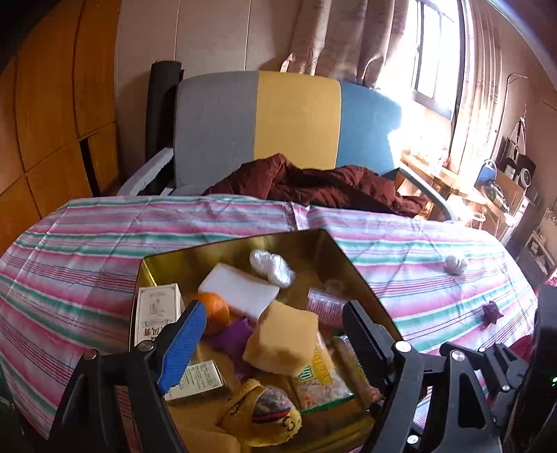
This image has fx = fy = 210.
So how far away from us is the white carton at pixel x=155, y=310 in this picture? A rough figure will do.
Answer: 0.20 metres, roughly.
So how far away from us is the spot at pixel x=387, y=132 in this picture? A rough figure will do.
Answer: 0.86 metres, roughly.
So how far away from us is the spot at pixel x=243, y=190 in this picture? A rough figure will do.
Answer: 0.55 metres, roughly.
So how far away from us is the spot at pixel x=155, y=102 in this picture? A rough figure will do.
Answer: 0.76 metres, roughly.
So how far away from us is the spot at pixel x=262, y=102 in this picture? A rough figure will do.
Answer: 0.77 metres, roughly.
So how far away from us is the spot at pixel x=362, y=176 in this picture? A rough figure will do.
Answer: 0.60 metres, roughly.
